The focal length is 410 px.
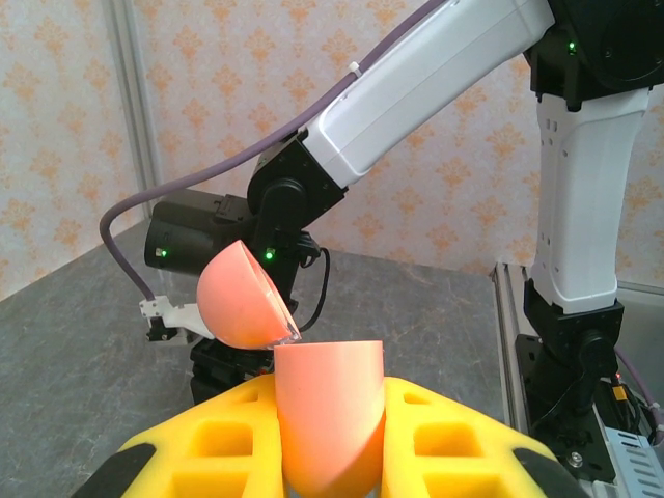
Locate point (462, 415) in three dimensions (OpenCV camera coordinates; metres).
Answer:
(0.024, 0.029, 0.071)

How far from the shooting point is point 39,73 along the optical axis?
627mm

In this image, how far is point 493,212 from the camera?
0.70 m

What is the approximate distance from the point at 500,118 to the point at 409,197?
7.65 inches

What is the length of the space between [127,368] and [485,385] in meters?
0.43

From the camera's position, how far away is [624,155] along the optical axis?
30.3cm

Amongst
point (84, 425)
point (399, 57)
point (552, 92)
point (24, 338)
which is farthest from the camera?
point (24, 338)

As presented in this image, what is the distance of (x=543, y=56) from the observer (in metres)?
0.30

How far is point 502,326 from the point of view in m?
0.59

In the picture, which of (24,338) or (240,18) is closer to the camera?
(24,338)

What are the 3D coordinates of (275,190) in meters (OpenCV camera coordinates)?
(-0.036, -0.042, 0.287)

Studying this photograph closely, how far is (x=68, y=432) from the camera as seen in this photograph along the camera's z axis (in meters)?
0.41

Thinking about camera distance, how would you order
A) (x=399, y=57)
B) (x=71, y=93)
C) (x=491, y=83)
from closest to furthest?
(x=399, y=57) → (x=491, y=83) → (x=71, y=93)

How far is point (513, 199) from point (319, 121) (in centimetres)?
51.3

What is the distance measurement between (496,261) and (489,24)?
1.807ft

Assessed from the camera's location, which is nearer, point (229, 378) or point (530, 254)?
point (229, 378)

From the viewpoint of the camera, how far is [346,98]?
0.28 meters

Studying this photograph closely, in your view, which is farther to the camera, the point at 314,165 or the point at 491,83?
the point at 491,83

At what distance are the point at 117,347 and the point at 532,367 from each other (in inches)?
20.30

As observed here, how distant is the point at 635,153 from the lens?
1.998 feet

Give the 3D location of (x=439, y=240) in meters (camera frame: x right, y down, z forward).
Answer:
(0.208, -0.018, 0.755)

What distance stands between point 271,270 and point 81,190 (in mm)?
584

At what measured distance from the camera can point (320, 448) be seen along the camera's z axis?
0.07 meters
